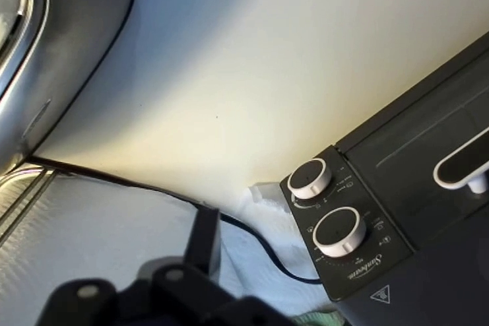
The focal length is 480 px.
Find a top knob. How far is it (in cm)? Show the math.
Position in the image: (309, 179)
Opposite edges: (294, 195), (326, 163)
Size in pixels = √((326 - 294)² + (195 - 163)²) = 45 px
Actual size ≈ 4.1 cm
Depth = focal length · actual size / size in pixels = 480 · 4.1 / 45 = 43.7 cm
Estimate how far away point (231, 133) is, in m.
0.499
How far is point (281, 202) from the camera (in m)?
0.508
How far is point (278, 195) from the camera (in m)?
0.510
